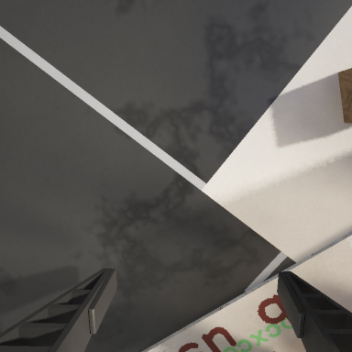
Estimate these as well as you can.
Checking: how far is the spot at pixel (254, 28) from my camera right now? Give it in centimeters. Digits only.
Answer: 10
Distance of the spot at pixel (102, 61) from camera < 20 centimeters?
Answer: Yes
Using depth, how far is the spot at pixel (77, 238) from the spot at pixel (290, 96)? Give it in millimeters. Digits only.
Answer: 109
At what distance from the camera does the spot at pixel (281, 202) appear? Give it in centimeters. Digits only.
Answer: 11
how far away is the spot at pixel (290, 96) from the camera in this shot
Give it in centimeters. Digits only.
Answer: 10
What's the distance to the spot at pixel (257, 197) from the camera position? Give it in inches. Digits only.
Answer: 5
